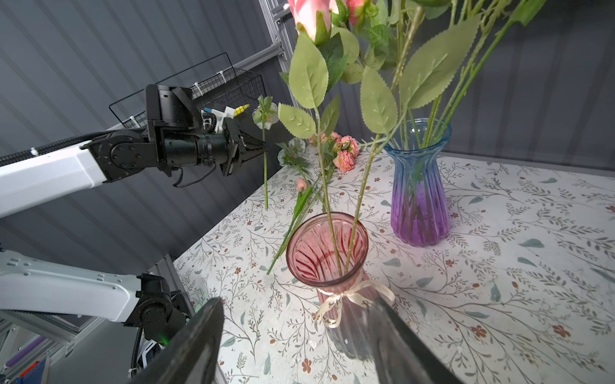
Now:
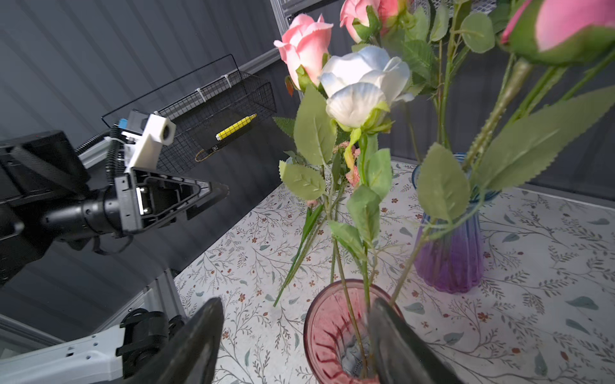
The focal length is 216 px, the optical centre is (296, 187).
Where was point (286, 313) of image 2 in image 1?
[278, 279]
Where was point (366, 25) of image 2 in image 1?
[336, 12]
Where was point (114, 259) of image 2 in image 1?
[117, 242]
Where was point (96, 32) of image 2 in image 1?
[104, 31]
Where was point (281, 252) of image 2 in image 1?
[274, 230]
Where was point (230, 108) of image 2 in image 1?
[225, 102]
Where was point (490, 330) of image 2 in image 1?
[455, 272]
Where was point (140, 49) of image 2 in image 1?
[143, 47]
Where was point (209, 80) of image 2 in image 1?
[205, 75]
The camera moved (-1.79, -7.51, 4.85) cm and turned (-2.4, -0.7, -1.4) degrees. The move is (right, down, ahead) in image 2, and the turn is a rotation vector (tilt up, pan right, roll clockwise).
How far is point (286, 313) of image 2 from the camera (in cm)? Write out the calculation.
Same point in image 1: (278, 279)
Lens distortion: small, but non-square pixels can throw off triangulation
Depth by eye: about 45.9 cm
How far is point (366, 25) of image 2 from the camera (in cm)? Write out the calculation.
Same point in image 1: (336, 12)
Lens distortion: small, but non-square pixels can throw off triangulation
Depth by eye: about 29.1 cm
